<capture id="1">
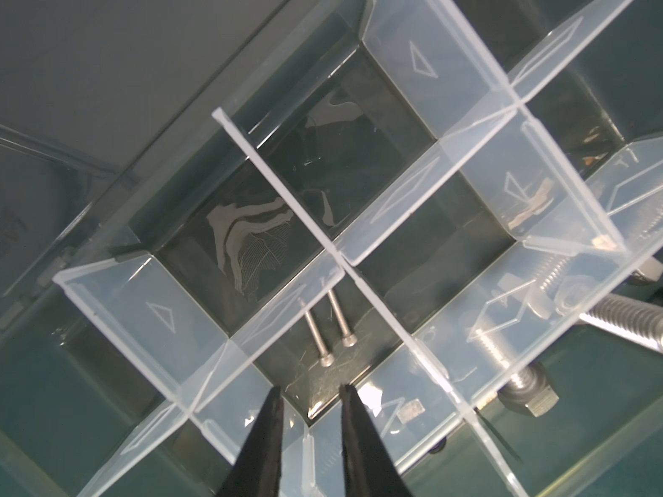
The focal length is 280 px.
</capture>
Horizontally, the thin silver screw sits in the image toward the right.
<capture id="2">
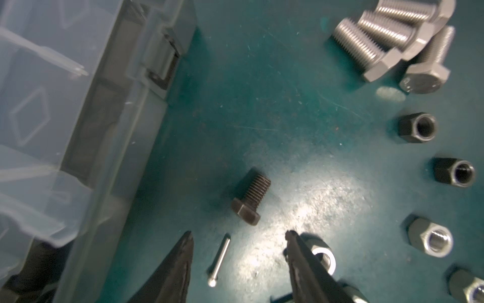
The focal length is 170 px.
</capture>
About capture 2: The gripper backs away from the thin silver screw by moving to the left.
